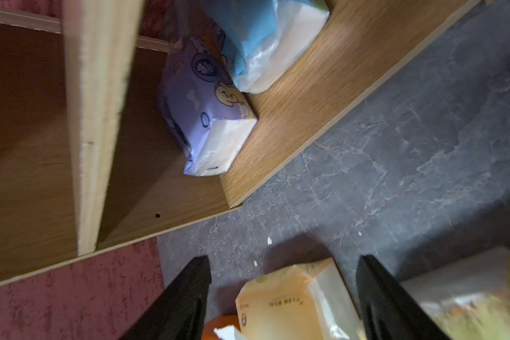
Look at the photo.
Prompt: Sideways distance, fingertips to the tissue pack located at column 209, row 115? Roughly is fine.
Response: 70 mm to the left, approximately.

Prompt: What forward distance along the tool axis separates the fingertips from the tissue pack located at column 209, row 115? Roughly is fine.
Response: The tissue pack located at column 209, row 115: 148 mm.

